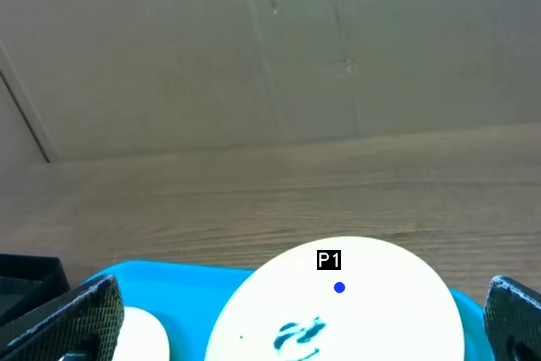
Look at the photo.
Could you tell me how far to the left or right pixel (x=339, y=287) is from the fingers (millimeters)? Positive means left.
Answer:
-32
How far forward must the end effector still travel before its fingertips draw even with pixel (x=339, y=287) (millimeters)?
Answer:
180
